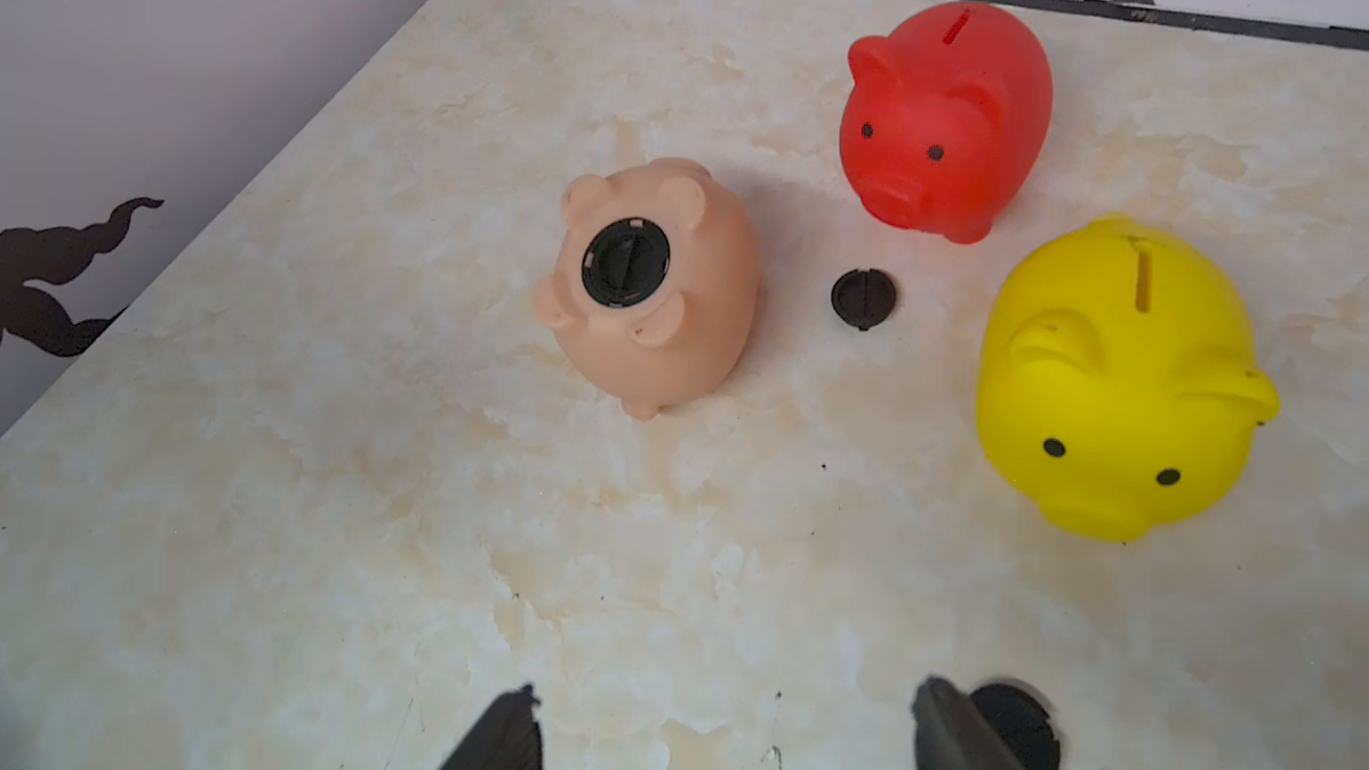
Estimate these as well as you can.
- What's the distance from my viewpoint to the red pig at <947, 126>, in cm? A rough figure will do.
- 34 cm
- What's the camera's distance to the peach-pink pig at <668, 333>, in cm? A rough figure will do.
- 31 cm
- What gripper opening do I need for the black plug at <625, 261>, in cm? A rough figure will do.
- 4 cm
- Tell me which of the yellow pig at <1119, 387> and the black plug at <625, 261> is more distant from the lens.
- the black plug
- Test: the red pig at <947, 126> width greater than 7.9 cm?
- yes
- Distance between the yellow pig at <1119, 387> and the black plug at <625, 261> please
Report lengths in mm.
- 209 mm
